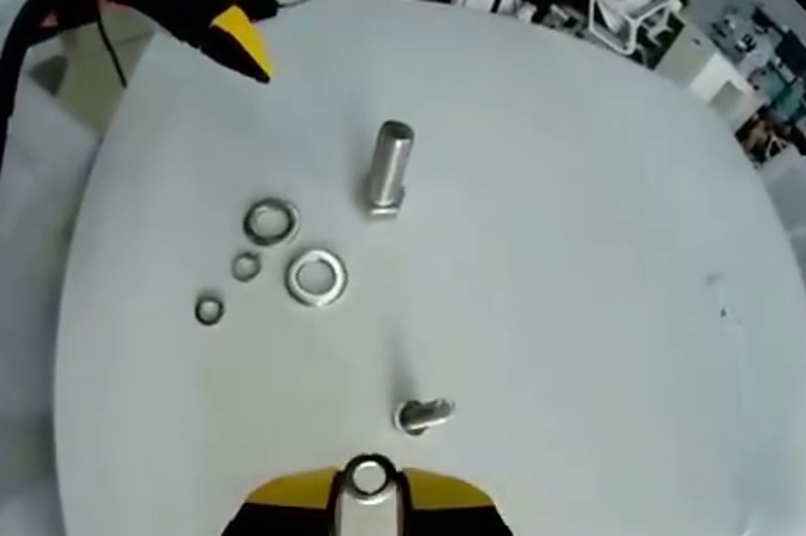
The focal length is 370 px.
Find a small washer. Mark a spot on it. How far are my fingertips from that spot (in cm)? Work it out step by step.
Where the fingertips would meet: at (366, 478), depth ≈ 12.5 cm
Small washer: at (318, 256), depth ≈ 22.1 cm
Forward = object depth - fingertip depth = 22.1 - 12.5 = 9.6 cm
Right of the fingertips ≈ -2.6 cm
Down from the fingertips ≈ -9.3 cm
Straight-line distance = √(forward² + right² + down²) = √(9.6² + (-2.6)² + (-9.3)²) = 13.6 cm
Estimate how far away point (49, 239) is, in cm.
20.4
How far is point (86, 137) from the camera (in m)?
0.233
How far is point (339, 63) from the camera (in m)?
0.296
